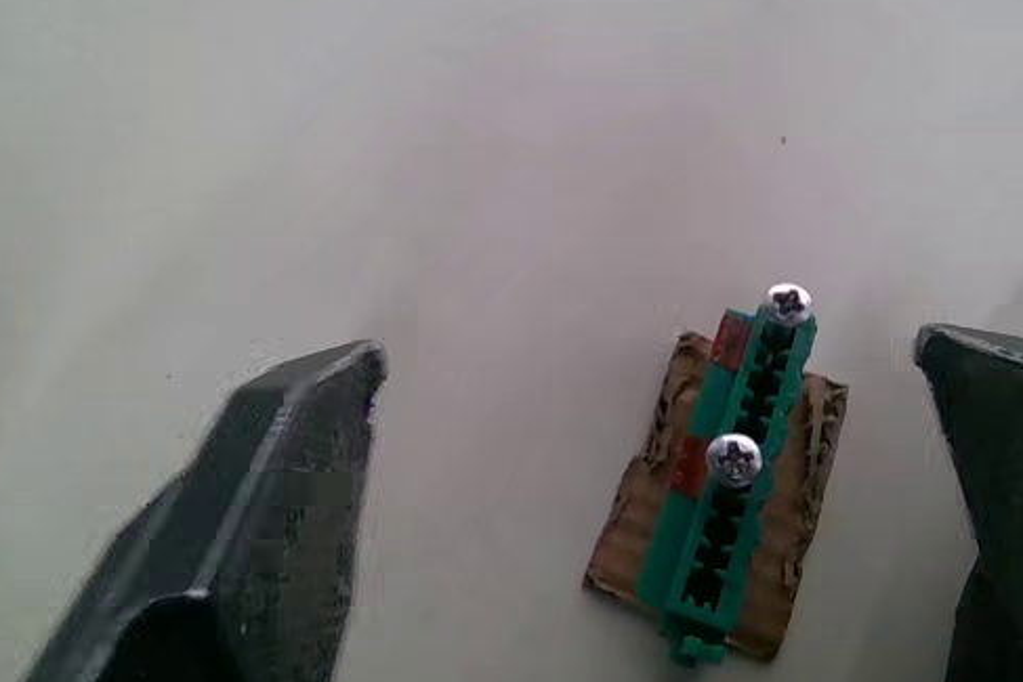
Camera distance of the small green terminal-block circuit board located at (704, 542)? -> 10 cm or so.
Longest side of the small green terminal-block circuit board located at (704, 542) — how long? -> Roughly 5 cm at its longest.
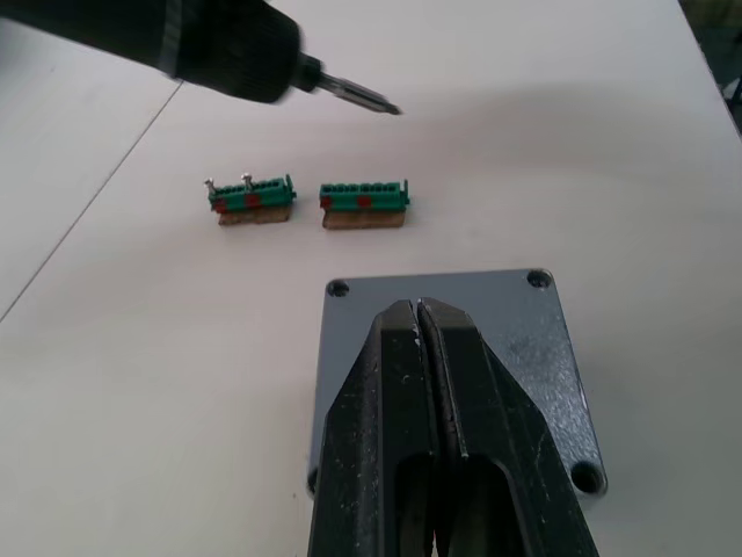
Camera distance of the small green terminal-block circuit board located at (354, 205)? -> 23 cm or so.
